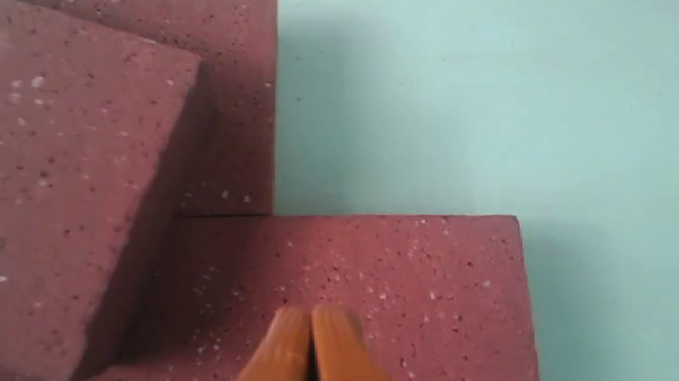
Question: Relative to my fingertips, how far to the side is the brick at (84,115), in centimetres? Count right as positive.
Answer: -7.6

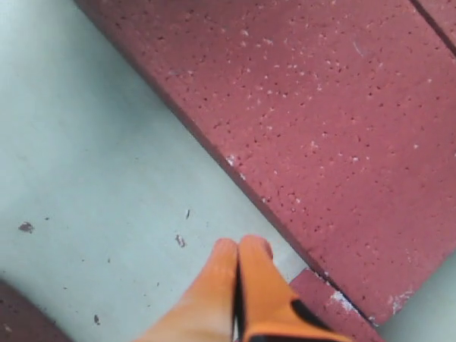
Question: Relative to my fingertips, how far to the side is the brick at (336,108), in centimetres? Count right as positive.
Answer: 4.5

